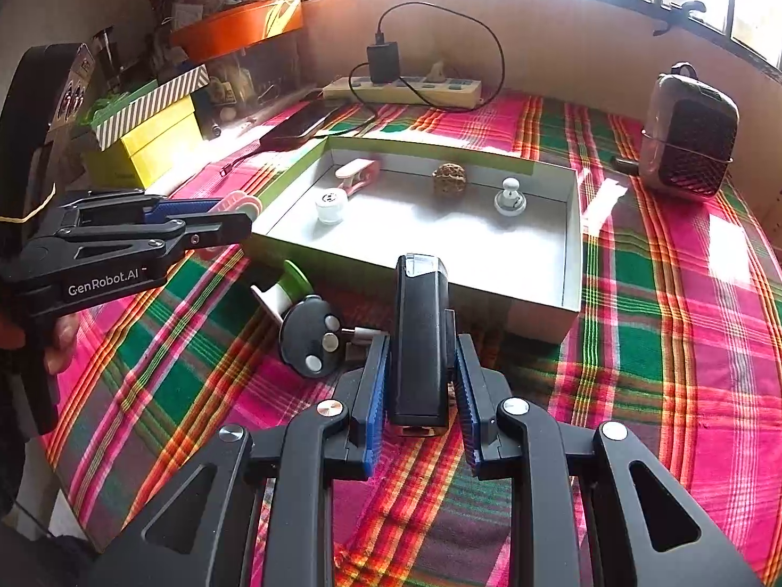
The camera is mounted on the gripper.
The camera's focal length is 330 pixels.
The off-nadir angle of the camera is 38°.
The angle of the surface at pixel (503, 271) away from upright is 90°.
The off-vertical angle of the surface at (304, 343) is 42°.
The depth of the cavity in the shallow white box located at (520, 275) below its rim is 1.4 inches.
